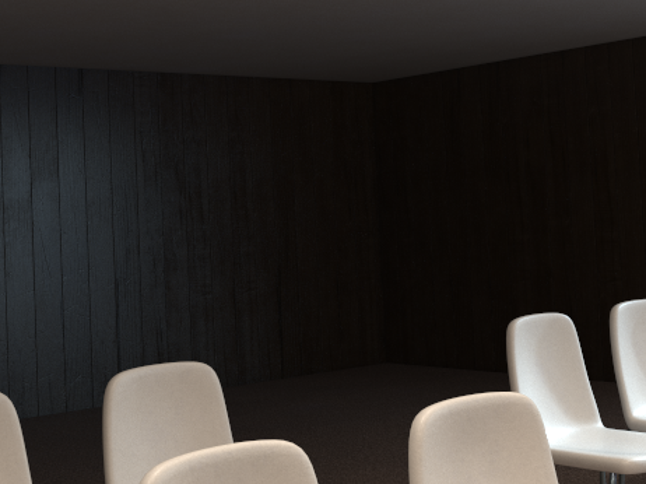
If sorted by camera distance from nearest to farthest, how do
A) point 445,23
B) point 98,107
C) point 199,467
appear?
1. point 199,467
2. point 445,23
3. point 98,107

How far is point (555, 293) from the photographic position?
30.5ft

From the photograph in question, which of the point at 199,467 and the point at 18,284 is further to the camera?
the point at 18,284

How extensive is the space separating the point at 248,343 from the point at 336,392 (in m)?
1.05

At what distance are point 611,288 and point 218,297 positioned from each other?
3021 millimetres

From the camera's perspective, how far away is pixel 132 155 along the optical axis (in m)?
9.21

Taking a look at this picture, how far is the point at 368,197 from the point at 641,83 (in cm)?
293

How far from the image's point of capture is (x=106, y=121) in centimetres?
908

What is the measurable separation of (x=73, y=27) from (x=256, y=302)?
3.44 metres

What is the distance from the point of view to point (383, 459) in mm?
6554

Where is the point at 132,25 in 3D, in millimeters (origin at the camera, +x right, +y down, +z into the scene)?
(-1120, -1271, 7150)

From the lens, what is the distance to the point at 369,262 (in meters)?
10.7

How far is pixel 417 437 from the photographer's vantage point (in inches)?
95.5

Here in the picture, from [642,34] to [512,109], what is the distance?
4.56 feet

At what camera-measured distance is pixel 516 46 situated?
8.80 metres

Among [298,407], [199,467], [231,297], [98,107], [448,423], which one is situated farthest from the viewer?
[231,297]

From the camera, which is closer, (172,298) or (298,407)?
(298,407)

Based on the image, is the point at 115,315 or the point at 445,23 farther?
the point at 115,315

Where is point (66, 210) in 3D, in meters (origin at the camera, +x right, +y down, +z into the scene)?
(-1.84, -0.23, 8.87)

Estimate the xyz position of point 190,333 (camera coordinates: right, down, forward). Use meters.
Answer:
(-1.01, 0.69, 9.54)

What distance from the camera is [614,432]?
440cm

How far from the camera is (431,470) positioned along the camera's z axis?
7.99 feet

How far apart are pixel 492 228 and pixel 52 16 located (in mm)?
4317
